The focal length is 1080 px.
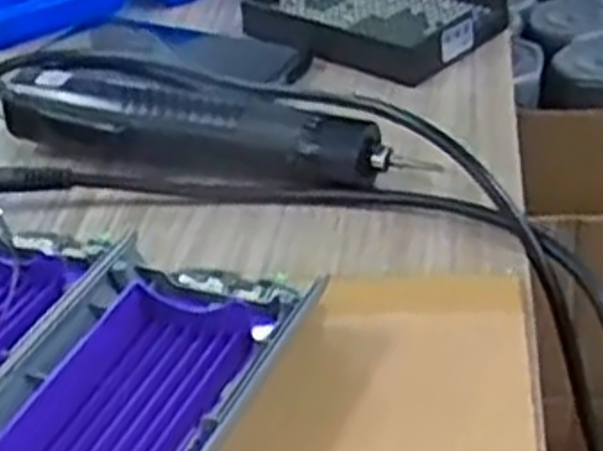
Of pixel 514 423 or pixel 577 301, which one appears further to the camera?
pixel 577 301

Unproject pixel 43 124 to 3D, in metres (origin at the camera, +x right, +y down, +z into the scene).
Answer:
(-0.131, -0.051, 0.561)

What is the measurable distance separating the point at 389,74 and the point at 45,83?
188mm

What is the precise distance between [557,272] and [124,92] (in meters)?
0.233

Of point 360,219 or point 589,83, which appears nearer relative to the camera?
point 360,219

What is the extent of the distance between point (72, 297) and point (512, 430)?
170 mm

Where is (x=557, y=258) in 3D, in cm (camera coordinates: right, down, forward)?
(10.9, 1.4, 45.3)

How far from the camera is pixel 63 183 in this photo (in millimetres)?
531

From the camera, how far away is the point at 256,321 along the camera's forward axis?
401 millimetres

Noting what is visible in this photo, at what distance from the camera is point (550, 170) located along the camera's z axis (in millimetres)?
884

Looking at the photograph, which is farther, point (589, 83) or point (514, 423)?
point (589, 83)

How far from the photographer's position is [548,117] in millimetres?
844

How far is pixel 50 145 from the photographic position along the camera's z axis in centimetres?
57.1

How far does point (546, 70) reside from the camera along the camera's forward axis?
872 millimetres

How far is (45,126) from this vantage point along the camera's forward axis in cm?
56.1

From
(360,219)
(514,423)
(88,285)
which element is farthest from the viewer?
(360,219)

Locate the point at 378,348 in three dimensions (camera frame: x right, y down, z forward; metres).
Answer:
(0.029, 0.046, 0.403)

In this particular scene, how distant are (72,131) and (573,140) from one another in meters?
0.451

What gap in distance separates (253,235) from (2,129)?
177 mm

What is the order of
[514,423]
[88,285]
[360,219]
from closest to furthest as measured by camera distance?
[514,423]
[88,285]
[360,219]

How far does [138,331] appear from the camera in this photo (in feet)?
1.321

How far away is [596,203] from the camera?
90.0 centimetres

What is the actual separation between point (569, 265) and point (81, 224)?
23.7 centimetres
